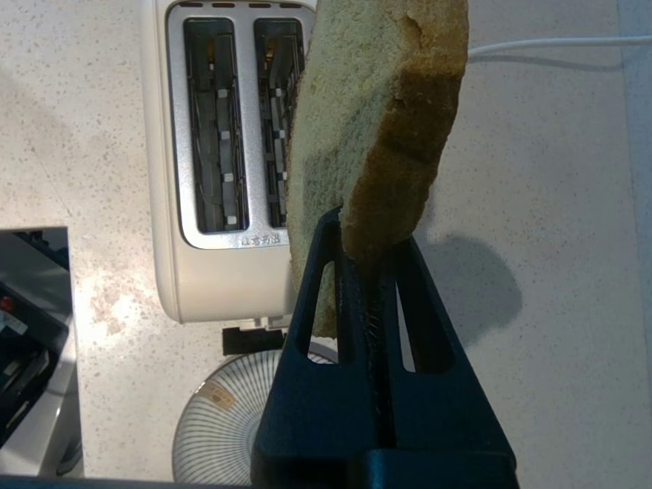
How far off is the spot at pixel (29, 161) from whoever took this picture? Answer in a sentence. It's about 41 centimeters away.
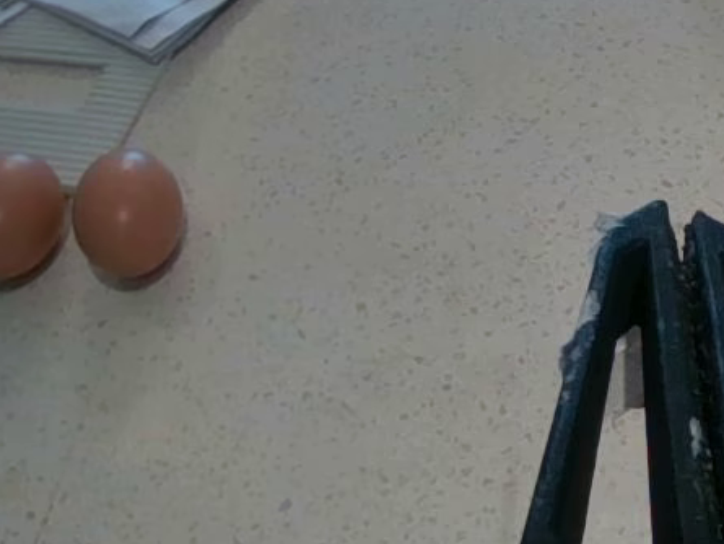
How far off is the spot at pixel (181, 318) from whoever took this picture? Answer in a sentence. It's about 47 centimeters away.
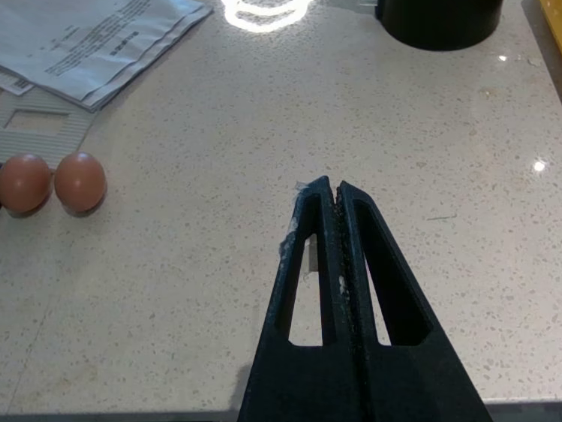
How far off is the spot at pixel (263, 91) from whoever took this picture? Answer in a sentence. It's about 53 centimeters away.
